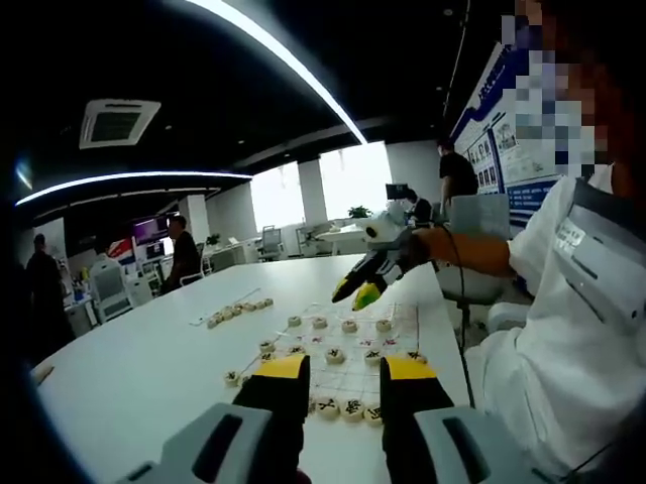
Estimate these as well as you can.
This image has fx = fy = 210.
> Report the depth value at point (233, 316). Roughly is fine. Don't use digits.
Forty-nine centimetres.
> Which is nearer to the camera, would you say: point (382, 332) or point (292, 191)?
Point (382, 332).
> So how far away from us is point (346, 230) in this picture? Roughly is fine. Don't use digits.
Two hundred sixty-two centimetres.
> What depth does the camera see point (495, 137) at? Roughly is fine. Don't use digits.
One hundred seventy-five centimetres.
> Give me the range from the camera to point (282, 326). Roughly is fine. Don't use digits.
Forty-two centimetres.
